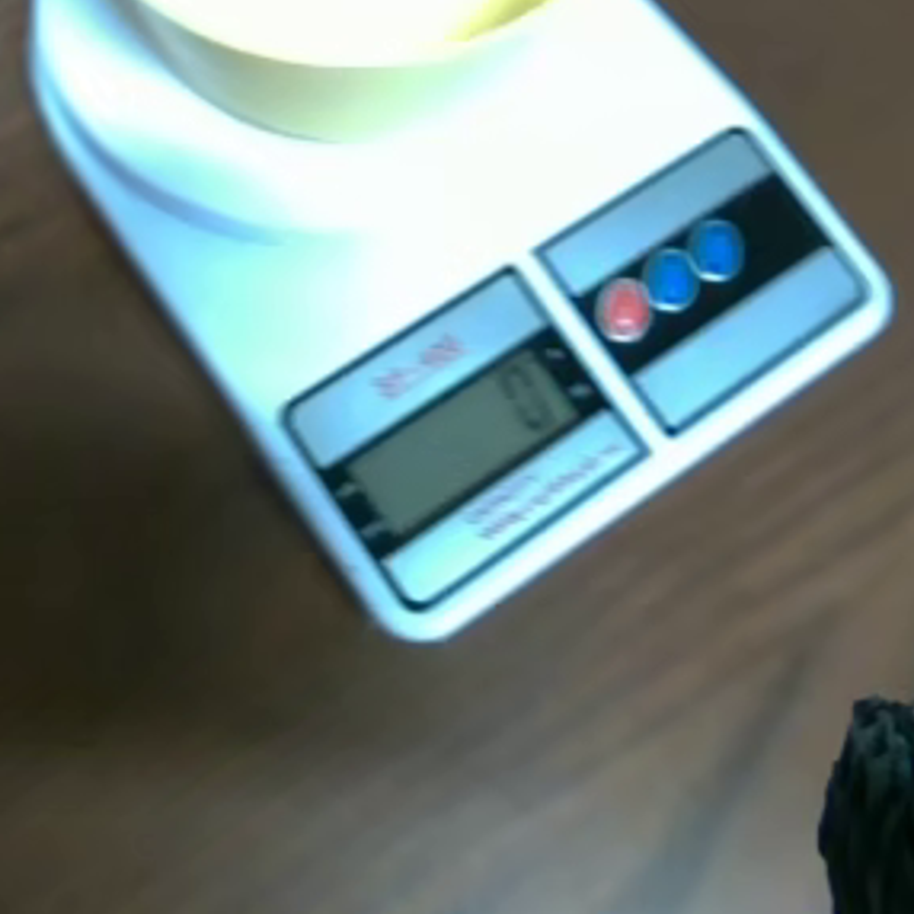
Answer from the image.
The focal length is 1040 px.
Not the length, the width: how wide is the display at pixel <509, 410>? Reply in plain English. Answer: The breadth of the display at pixel <509, 410> is about 0.020 meters.
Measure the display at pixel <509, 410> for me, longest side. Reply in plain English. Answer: The overall length of the display at pixel <509, 410> works out to 0.051 meters.
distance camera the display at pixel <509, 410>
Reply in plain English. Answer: The depth of the display at pixel <509, 410> is 0.239 meters.
